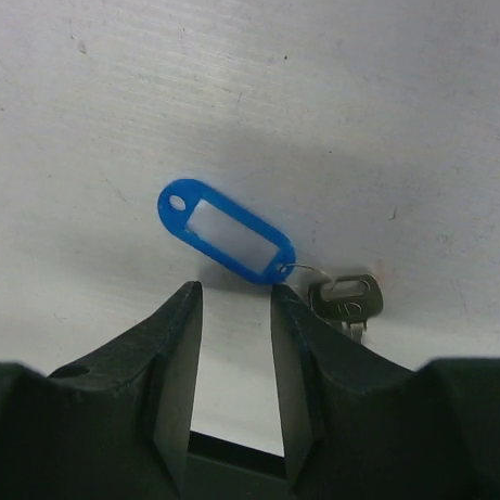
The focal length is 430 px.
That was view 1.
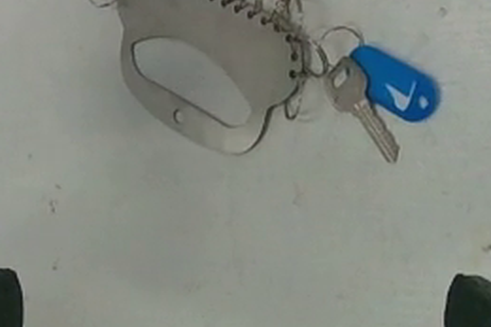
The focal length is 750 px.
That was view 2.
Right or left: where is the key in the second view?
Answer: Right.
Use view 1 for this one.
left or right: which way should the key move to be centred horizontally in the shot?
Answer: Left.
